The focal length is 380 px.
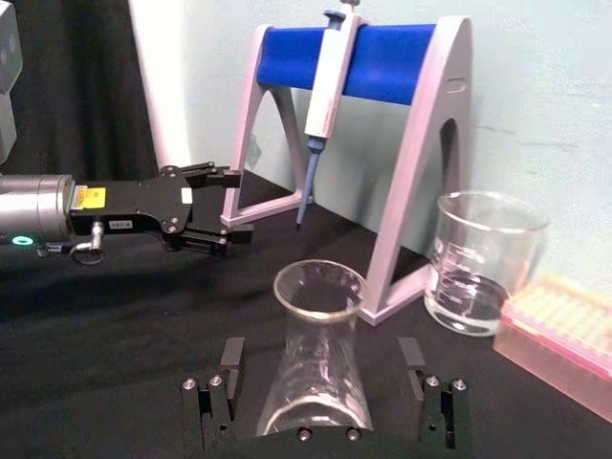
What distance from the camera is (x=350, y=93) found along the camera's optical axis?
1.260ft

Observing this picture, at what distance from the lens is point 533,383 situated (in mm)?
311

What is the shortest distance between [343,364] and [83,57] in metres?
0.938

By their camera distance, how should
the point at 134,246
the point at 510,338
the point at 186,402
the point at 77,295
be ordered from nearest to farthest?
the point at 186,402
the point at 510,338
the point at 77,295
the point at 134,246

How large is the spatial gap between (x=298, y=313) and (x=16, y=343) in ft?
1.062

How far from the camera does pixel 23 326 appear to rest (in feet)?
1.193

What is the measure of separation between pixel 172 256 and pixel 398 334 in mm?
294

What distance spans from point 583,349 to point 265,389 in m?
0.248

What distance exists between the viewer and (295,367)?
19.1 cm

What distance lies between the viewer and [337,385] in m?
0.194

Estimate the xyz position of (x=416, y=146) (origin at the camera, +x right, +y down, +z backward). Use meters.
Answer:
(0.097, -0.071, -0.323)

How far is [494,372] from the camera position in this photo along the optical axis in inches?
12.70

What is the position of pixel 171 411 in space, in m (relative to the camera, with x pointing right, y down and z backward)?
(-0.100, 0.138, -0.283)

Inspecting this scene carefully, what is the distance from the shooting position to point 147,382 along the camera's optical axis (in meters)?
0.307

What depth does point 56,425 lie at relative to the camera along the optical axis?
27.1 centimetres

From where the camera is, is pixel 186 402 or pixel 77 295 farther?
pixel 77 295

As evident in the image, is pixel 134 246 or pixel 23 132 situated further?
pixel 23 132

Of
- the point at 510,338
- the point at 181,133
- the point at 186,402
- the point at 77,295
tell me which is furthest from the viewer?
the point at 181,133

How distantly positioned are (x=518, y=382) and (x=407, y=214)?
0.552 feet

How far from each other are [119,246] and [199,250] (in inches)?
9.15

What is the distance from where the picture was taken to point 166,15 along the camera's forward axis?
905 millimetres

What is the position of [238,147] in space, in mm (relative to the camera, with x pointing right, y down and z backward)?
(-93, -117, -539)
